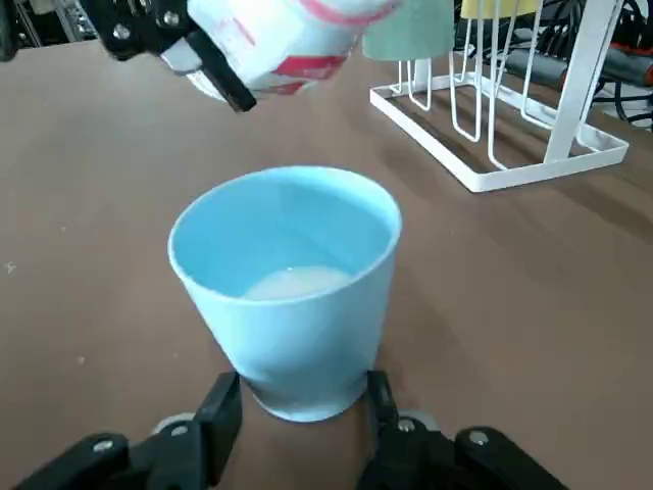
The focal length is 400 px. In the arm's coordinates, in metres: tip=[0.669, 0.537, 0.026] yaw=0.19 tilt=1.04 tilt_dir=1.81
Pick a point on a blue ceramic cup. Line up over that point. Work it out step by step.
Blue ceramic cup: at (288, 288)
Where the gripper would land: (311, 410)
Gap right in the image ≈ -0.007 m
Gap up in the image ≈ 0.033 m
Image right, in the arm's axes = (cos(yaw), sin(yaw)) = (cos(0.19), sin(0.19)) = (0.982, 0.189)
Image up, in the arm's axes = (-sin(yaw), cos(yaw)) = (-0.189, 0.982)
Move = gap right * image right + gap up * image up = -0.007 * (0.982, 0.189) + 0.033 * (-0.189, 0.982) = (-0.013, 0.031) m
New position = tip + move = (0.669, 0.537) + (-0.013, 0.031) = (0.656, 0.568) m
Distance to move = sqrt((-0.013)^2 + 0.031^2) = 0.034 m
Lined up before moving (within 0.02 m)? 0.034 >= 0.02, so no
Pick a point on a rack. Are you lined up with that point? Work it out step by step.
Rack: at (490, 133)
Where the gripper would land: (311, 410)
Gap right in the image ≈ 0.134 m
Gap up in the image ≈ 0.202 m
Image right, in the arm's axes = (cos(yaw), sin(yaw)) = (cos(0.19), sin(0.19)) = (0.982, 0.189)
Image up, in the arm's axes = (-sin(yaw), cos(yaw)) = (-0.189, 0.982)
Move = gap right * image right + gap up * image up = 0.134 * (0.982, 0.189) + 0.202 * (-0.189, 0.982) = (0.093, 0.224) m
New position = tip + move = (0.669, 0.537) + (0.093, 0.224) = (0.762, 0.761) m
Distance to move = sqrt(0.093^2 + 0.224^2) = 0.243 m
Lined up (within 0.02 m)? 0.243 >= 0.02, so no
